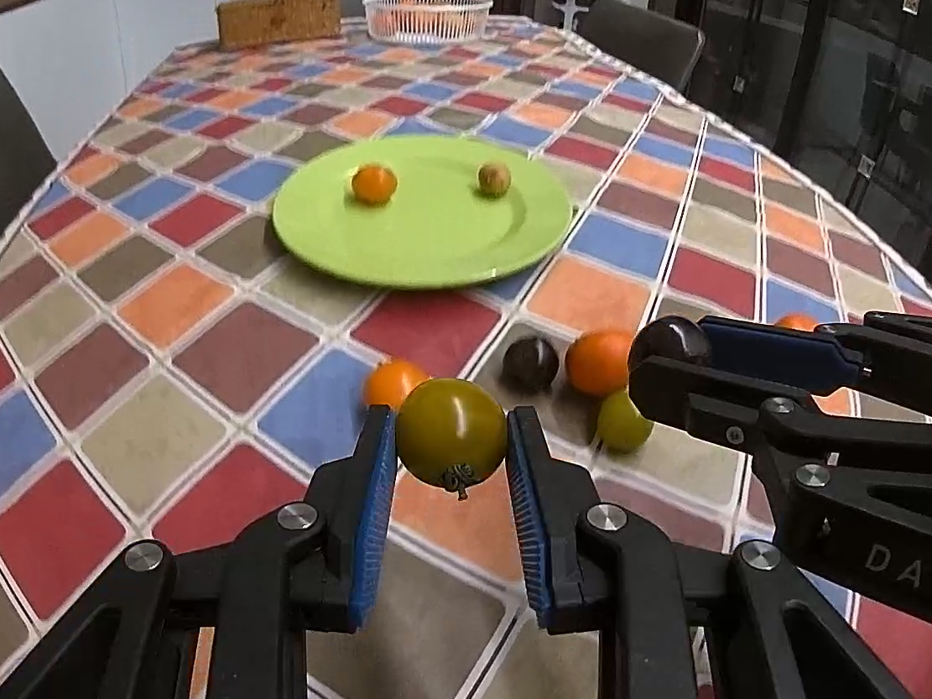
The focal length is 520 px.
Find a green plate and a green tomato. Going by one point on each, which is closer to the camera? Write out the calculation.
Green plate: at (435, 237), depth ≈ 35.4 cm
Green tomato: at (622, 430), depth ≈ 21.7 cm
Comparison: 21.7 < 35.4
Answer: green tomato
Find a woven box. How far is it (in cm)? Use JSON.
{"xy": [286, 17], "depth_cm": 87.5}
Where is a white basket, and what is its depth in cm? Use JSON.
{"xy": [398, 17], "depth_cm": 86.9}
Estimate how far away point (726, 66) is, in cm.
160.3
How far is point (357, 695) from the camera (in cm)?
13.9
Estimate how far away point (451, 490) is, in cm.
11.2
